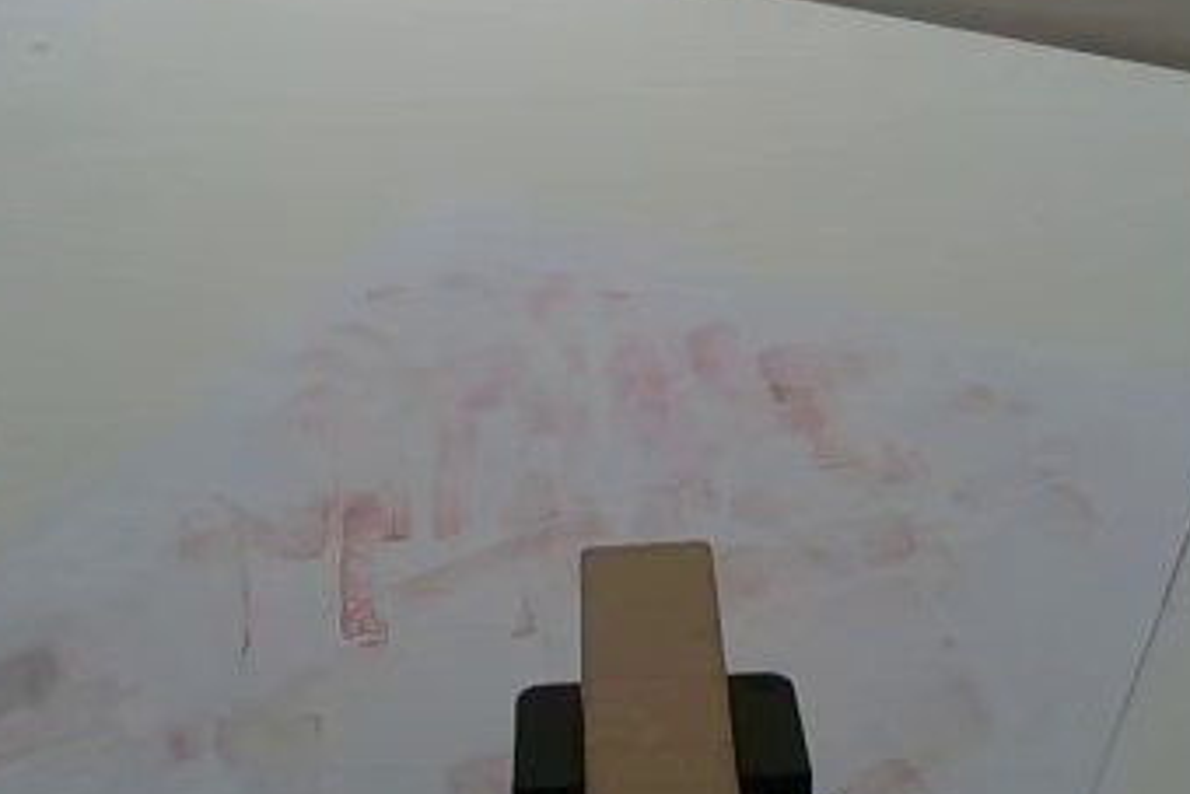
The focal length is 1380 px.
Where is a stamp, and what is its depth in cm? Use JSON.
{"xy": [656, 648], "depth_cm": 17.5}
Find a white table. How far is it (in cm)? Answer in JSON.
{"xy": [33, 54], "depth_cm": 46.5}
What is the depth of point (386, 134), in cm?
40.9
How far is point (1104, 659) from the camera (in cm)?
24.8
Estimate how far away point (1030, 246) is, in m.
0.346
